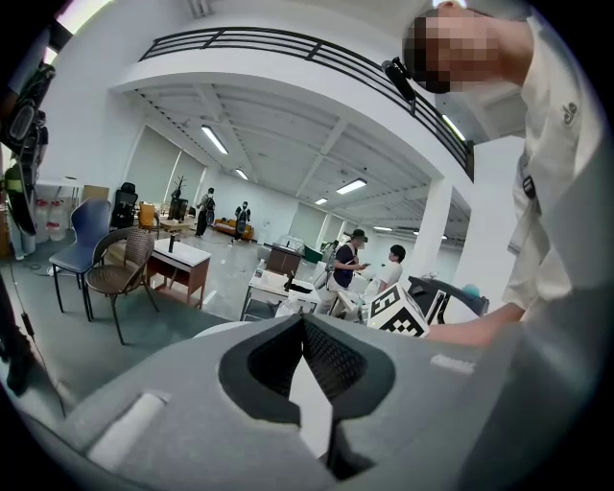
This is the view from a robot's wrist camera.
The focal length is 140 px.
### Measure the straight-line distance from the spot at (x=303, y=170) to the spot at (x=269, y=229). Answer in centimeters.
217.2 cm.

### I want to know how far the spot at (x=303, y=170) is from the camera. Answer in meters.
3.682 m.

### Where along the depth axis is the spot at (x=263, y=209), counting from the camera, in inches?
181.7 in.

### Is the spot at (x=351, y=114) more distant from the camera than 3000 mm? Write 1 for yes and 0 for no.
0

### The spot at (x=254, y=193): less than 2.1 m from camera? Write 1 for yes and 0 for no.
0

